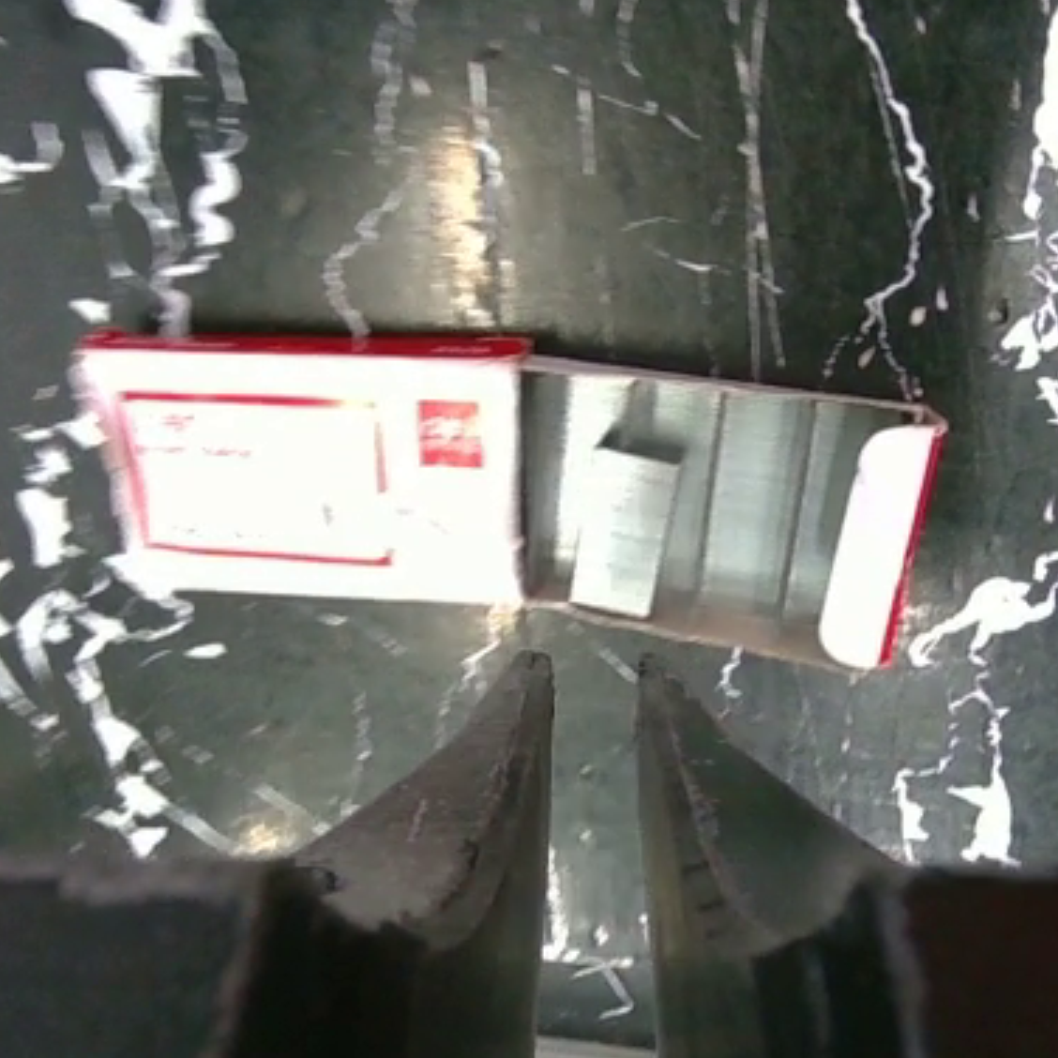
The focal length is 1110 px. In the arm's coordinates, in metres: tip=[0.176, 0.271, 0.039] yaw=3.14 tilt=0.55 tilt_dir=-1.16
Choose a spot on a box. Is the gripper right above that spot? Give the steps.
Box: pixel (471, 471)
Going straight down, the gripper lands at: (633, 620)
Offset right in the picture ≈ -0.023 m
Offset up in the picture ≈ 0.024 m
Picture right, in the arm's axes = (cos(yaw), sin(yaw)) = (cos(3.14), sin(3.14)) = (-1.000, 0.002)
Picture up, in the arm's axes = (-sin(yaw), cos(yaw)) = (-0.002, -1.000)
Move = offset right × picture right + offset up × picture up = -0.023 × (-1.000, 0.002) + 0.024 × (-0.002, -1.000) = (0.023, -0.024) m
Target = tip + move = (0.176, 0.271) + (0.023, -0.024) = (0.199, 0.247) m
Distance to move = √(0.023² + (-0.024)²) = 0.033 m
Lined up (within 0.02 m)? 0.033 ≥ 0.02, so no
